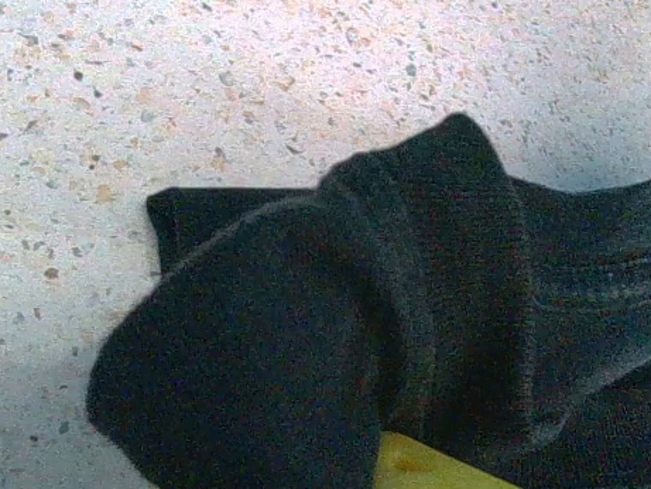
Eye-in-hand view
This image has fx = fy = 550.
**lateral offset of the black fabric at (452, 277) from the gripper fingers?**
Right by 1.8 centimetres.

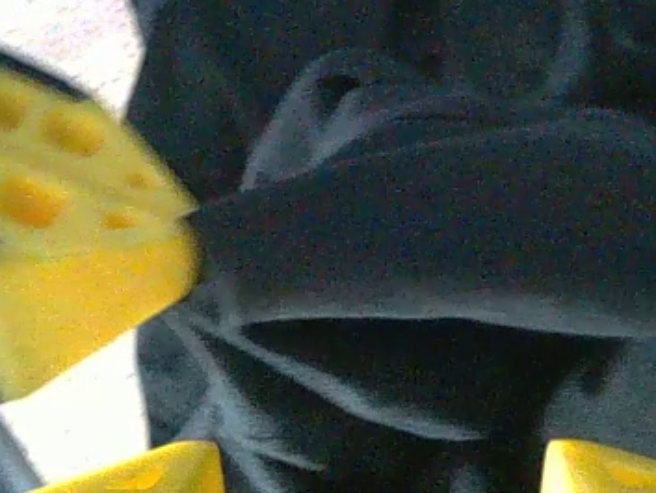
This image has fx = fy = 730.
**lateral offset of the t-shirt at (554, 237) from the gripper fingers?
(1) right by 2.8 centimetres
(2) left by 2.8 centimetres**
(1)

